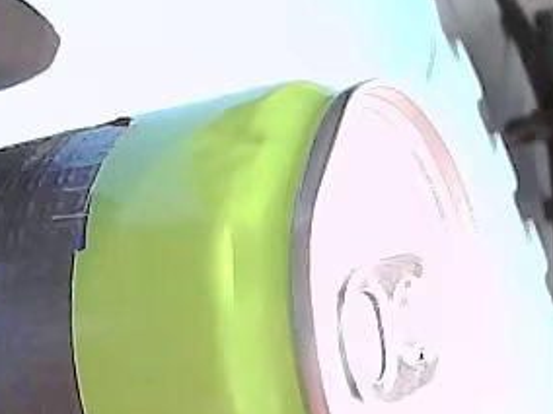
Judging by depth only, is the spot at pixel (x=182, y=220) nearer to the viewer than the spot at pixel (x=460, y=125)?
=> Yes
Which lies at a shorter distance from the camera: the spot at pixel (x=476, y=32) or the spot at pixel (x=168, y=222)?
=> spot at pixel (x=168, y=222)
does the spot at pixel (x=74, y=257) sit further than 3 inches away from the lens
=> Yes
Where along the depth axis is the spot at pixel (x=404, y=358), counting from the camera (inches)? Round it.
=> 6
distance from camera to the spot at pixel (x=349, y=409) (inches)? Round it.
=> 5
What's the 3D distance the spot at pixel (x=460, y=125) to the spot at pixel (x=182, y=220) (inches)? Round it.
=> 19
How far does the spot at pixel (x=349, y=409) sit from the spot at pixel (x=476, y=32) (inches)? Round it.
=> 91
